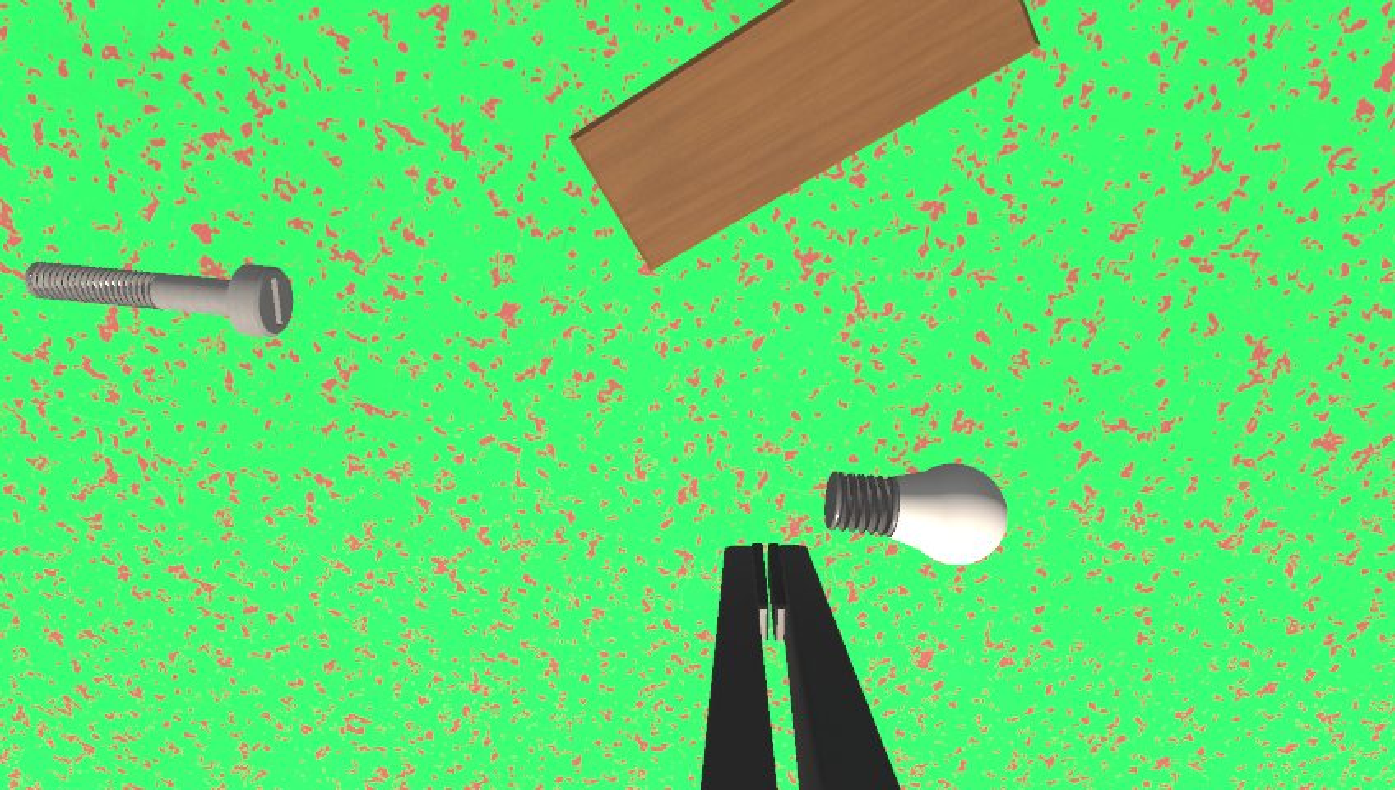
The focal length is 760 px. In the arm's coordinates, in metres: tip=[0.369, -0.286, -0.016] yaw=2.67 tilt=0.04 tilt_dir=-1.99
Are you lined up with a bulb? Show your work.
Bulb: at (923, 511)
Spot straight below the gripper: (749, 416)
Error right in the image ≈ 0.038 m
Error up in the image ≈ -0.014 m
Image right, in the arm's axes = (cos(yaw), sin(yaw)) = (cos(2.67), sin(2.67)) = (-0.891, 0.454)
Image up, in the arm's axes = (-sin(yaw), cos(yaw)) = (-0.454, -0.891)
Move = error right × image right + error up × image up = 0.038 × (-0.891, 0.454) + (-0.014) × (-0.454, -0.891) = (-0.028, 0.030) m
Target = tip + move = (0.369, -0.286) + (-0.028, 0.030) = (0.341, -0.256) m
Distance to move = √((-0.028)² + 0.030²) = 0.041 m
Lined up (within 0.02 m)? 0.041 ≥ 0.02, so no
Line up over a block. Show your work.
Block: at (785, 107)
Spot straight below the gripper: (749, 416)
Error right in the image ≈ 0.005 m
Error up in the image ≈ 0.069 m
Image right, in the arm's axes = (cos(yaw), sin(yaw)) = (cos(2.67), sin(2.67)) = (-0.891, 0.454)
Image up, in the arm's axes = (-sin(yaw), cos(yaw)) = (-0.454, -0.891)
Move = error right × image right + error up × image up = 0.005 × (-0.891, 0.454) + 0.069 × (-0.454, -0.891) = (-0.036, -0.059) m
Target = tip + move = (0.369, -0.286) + (-0.036, -0.059) = (0.333, -0.345) m
Distance to move = √((-0.036)² + (-0.059)²) = 0.069 m
Lined up before moving (within 0.02 m)? 0.069 ≥ 0.02, so no
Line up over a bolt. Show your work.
Bolt: at (239, 298)
Spot straight below the gripper: (749, 416)
Error right in the image ≈ -0.105 m
Error up in the image ≈ 0.035 m
Image right, in the arm's axes = (cos(yaw), sin(yaw)) = (cos(2.67), sin(2.67)) = (-0.891, 0.454)
Image up, in the arm's axes = (-sin(yaw), cos(yaw)) = (-0.454, -0.891)
Move = error right × image right + error up × image up = -0.105 × (-0.891, 0.454) + 0.035 × (-0.454, -0.891) = (0.078, -0.079) m
Target = tip + move = (0.369, -0.286) + (0.078, -0.079) = (0.447, -0.365) m
Distance to move = √(0.078² + (-0.079)²) = 0.111 m
Lined up before moving (within 0.02 m)? 0.111 ≥ 0.02, so no
